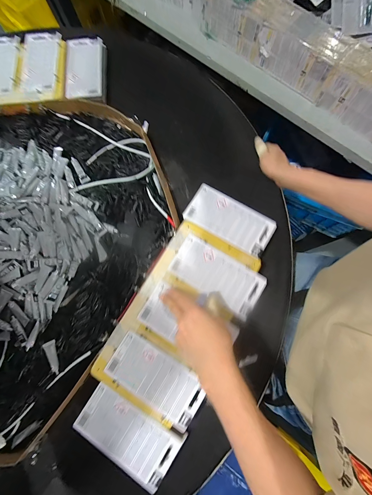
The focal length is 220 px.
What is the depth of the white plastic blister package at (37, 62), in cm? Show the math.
Edges: (41, 32), (35, 99)
Real size: about 15.4 cm
Size in the image = sqrt((41 - 35)^2 + (99 - 32)^2) = 67 px
Depth = focal length * real size / size in the image = 220 * 15.4 / 67 = 50.6 cm
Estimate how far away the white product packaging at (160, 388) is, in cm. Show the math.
Edges: (115, 347), (197, 410)
Real size: about 16.9 cm
Size in the image = sqrt((197 - 115)^2 + (410 - 347)^2) = 103 px
Depth = focal length * real size / size in the image = 220 * 16.9 / 103 = 36.1 cm
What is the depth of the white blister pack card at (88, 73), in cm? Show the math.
Edges: (86, 37), (85, 99)
Real size: about 14.5 cm
Size in the image = sqrt((86 - 85)^2 + (99 - 37)^2) = 62 px
Depth = focal length * real size / size in the image = 220 * 14.5 / 62 = 51.5 cm
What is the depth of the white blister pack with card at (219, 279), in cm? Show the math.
Edges: (177, 249), (258, 300)
Real size: about 17.0 cm
Size in the image = sqrt((258 - 177)^2 + (300 - 249)^2) = 96 px
Depth = focal length * real size / size in the image = 220 * 17.0 / 96 = 39.0 cm
